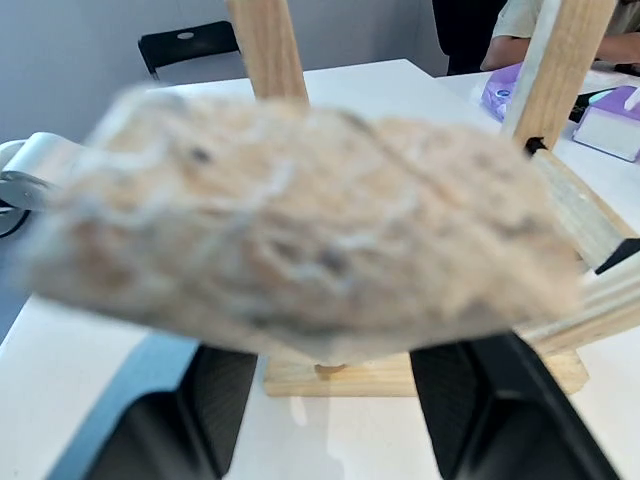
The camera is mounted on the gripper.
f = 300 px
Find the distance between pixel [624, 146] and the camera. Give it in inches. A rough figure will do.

18 in

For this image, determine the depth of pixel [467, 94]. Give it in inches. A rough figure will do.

26 in

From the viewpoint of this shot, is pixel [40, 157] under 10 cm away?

no

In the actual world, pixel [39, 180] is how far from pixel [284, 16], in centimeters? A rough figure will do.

27 cm

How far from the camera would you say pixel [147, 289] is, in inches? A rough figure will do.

2 in

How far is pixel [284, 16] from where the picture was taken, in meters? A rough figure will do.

0.09 m

